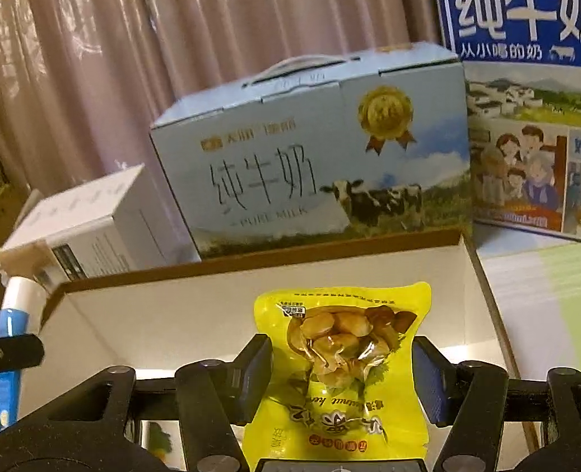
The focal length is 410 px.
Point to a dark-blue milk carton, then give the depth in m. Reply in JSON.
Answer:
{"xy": [560, 102], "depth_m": 0.309}

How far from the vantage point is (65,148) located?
1411 millimetres

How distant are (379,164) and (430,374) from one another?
0.28 metres

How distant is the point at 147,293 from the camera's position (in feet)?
1.07

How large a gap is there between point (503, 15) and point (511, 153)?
0.14 m

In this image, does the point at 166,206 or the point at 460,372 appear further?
the point at 166,206

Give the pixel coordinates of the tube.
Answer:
(11,328)

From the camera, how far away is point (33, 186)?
1.51m

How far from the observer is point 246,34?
1189 millimetres

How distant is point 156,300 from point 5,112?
1592mm

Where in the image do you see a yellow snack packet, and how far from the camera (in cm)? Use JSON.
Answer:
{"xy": [342, 340], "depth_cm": 14.4}

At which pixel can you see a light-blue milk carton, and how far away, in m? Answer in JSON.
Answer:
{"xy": [307, 160], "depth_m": 0.358}

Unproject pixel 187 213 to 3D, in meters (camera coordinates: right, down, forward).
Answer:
(-0.098, -0.022, 0.392)

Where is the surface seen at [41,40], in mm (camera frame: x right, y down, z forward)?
(-923, -699, 1202)

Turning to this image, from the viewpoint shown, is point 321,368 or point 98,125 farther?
point 98,125

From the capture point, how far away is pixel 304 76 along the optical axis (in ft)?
1.15

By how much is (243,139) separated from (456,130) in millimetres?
183

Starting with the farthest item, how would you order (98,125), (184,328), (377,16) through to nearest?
1. (98,125)
2. (377,16)
3. (184,328)

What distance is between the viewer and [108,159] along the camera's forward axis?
144.3cm

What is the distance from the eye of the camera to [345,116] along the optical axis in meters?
0.33

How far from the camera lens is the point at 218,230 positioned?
1.308 ft
